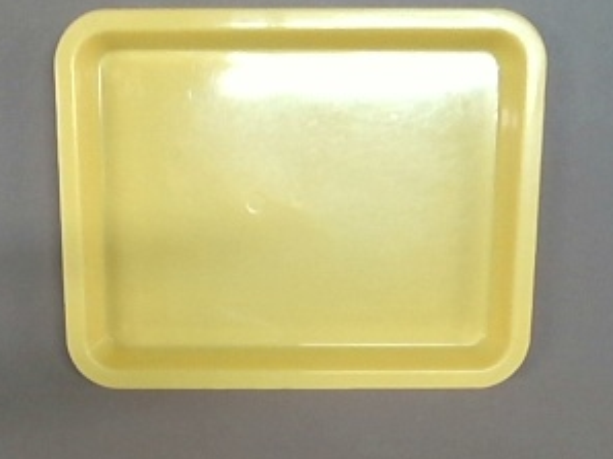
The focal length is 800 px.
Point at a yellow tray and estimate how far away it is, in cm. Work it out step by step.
Location: (301, 186)
Edges: (62, 199), (535, 199)
Size in pixels = 535 - 62 = 473 px
Physical size ≈ 33.2 cm
Distance from the camera = focal length · physical size / size in pixels = 800 · 33.2 / 473 = 56.2 cm
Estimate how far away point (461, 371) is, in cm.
57.9
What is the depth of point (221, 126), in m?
0.57
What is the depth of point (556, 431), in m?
0.61
